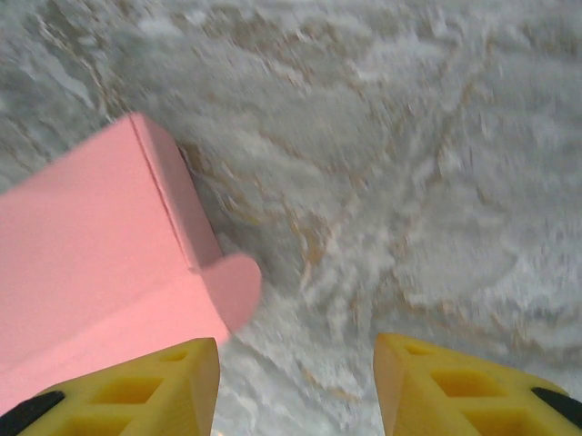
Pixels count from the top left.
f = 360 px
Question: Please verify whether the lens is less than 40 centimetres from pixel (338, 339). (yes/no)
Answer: Yes

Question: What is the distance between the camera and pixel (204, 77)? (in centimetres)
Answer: 24.7 centimetres

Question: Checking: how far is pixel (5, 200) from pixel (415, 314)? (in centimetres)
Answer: 25.3 centimetres

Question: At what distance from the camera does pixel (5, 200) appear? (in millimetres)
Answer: 216 millimetres

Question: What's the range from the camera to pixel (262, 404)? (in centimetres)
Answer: 20.6 centimetres

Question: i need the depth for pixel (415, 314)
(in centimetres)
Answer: 19.4 centimetres

